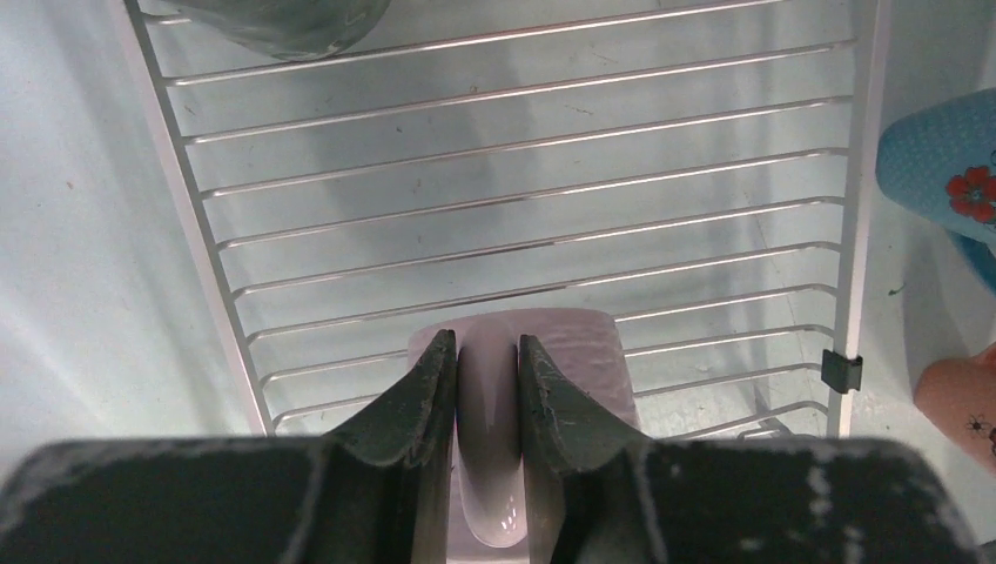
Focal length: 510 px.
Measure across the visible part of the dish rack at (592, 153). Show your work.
Real size ≈ 30.8 cm
Edge pixels: (180, 219), (868, 219)
Apparent size = 868 - 180 = 688 px
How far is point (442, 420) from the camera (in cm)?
8.3
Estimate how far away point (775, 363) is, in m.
0.33
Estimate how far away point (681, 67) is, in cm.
26.8
